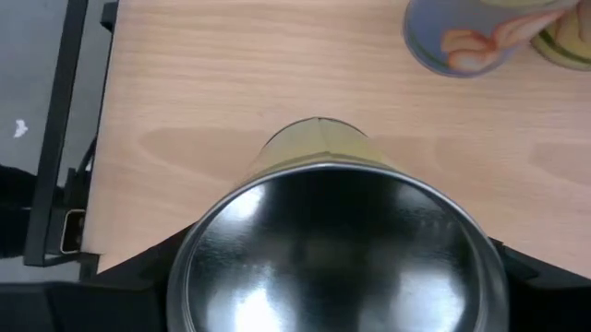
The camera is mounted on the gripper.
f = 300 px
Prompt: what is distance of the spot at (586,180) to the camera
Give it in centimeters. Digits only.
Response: 16.3

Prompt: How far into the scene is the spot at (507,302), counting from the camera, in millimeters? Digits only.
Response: 62

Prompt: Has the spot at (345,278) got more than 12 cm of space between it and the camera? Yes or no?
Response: no

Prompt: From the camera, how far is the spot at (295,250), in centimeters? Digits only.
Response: 6.9

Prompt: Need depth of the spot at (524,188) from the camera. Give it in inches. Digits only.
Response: 6.5

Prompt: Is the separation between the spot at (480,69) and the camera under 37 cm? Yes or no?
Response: yes

